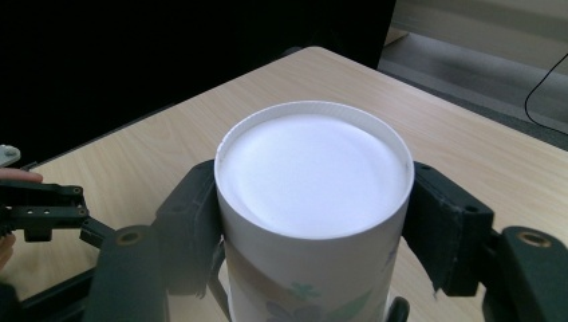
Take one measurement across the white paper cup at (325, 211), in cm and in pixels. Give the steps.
Physical span ~ 4.6 cm
Edge pixels: (221, 211), (405, 211)
Span in pixels = 405 - 221 = 184 px
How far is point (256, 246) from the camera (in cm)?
7.0
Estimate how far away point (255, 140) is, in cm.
8.9
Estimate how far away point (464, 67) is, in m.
1.67
